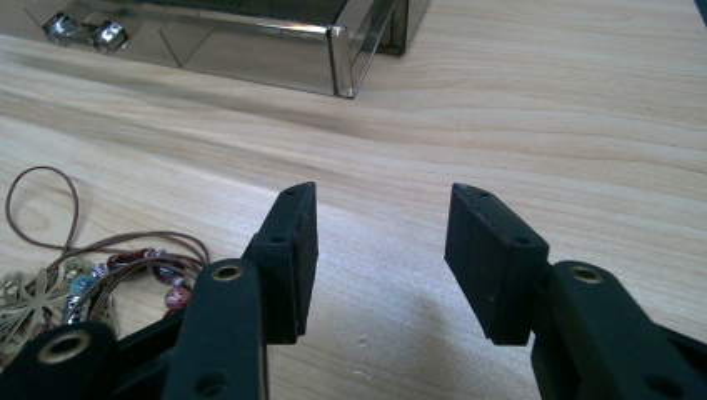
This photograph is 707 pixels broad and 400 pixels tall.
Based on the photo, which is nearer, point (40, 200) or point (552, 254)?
point (552, 254)

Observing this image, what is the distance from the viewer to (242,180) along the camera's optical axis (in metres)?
0.155

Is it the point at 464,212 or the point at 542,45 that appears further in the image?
the point at 542,45

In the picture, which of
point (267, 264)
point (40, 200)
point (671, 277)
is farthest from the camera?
point (40, 200)

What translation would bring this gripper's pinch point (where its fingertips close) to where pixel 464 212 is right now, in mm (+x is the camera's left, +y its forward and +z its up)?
(-19, -23, 3)

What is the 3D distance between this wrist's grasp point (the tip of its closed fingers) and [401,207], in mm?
34

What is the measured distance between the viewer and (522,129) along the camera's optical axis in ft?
0.553

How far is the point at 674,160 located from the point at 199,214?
0.201 metres

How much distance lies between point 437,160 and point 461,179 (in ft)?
0.044

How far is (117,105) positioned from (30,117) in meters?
0.044

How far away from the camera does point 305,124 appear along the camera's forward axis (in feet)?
0.577

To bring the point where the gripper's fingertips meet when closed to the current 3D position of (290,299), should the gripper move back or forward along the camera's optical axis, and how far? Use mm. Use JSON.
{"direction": "back", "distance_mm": 40}

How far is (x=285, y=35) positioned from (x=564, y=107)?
13.8cm

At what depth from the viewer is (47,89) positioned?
20.1 cm

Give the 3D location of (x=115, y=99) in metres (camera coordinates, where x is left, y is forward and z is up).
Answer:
(0.127, 0.193, 0.054)

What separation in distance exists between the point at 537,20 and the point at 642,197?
0.443 ft

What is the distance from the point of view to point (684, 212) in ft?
0.457

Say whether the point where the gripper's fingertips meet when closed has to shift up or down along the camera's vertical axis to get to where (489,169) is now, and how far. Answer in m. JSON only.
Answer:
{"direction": "up", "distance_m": 0.020}

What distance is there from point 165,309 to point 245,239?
3.5 centimetres

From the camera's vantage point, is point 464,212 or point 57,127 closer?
point 464,212

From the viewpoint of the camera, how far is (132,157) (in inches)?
6.55

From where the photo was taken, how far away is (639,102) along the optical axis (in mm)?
177

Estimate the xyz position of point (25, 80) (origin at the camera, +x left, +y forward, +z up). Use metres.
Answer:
(0.188, 0.208, 0.069)

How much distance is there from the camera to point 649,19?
21.8cm

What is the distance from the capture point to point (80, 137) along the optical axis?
176 mm

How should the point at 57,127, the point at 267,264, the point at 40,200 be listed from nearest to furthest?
the point at 267,264
the point at 40,200
the point at 57,127

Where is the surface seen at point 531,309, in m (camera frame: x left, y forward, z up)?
(-0.036, 0.072, -0.022)
